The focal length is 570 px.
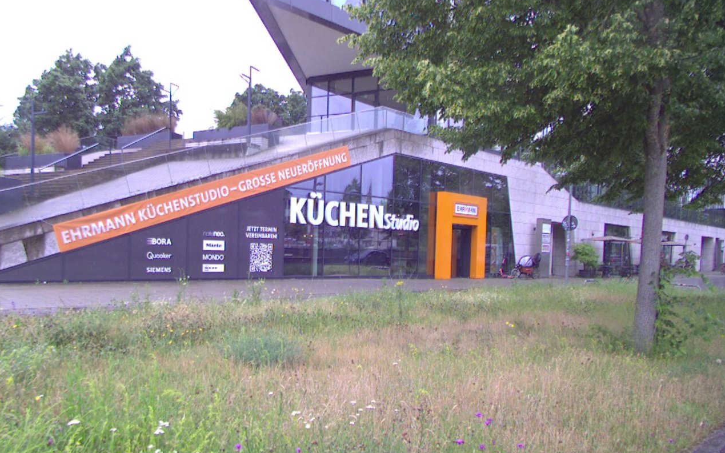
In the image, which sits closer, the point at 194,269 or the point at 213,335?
the point at 213,335

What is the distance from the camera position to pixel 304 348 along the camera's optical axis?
21.3 ft

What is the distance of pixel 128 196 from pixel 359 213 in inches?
387

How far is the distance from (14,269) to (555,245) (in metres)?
35.1

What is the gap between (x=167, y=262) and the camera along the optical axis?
17512 mm

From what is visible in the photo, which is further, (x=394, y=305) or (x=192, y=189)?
(x=192, y=189)

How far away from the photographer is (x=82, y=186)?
19198mm

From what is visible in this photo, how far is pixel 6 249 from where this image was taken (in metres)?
14.2

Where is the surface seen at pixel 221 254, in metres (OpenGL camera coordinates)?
(-4.81, -0.90, -18.97)

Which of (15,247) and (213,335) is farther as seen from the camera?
(15,247)

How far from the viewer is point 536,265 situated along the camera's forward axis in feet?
109

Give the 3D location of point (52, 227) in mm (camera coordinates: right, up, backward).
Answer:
(-8732, 14, -14994)

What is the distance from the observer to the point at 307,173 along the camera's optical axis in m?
21.7

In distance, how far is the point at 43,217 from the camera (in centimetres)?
1498

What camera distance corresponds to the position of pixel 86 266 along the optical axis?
1567 centimetres

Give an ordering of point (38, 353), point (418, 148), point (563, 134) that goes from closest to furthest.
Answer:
point (38, 353) < point (563, 134) < point (418, 148)

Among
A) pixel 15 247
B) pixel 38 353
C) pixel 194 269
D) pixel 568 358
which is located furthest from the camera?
pixel 194 269

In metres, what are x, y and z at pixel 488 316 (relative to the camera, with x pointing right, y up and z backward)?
(2.27, -1.59, -10.76)

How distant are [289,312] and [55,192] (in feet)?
43.6

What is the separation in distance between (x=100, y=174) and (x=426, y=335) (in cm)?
1617

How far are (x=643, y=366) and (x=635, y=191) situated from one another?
13513mm

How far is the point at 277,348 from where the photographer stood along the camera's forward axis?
20.4 ft

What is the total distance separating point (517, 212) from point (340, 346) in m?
28.1
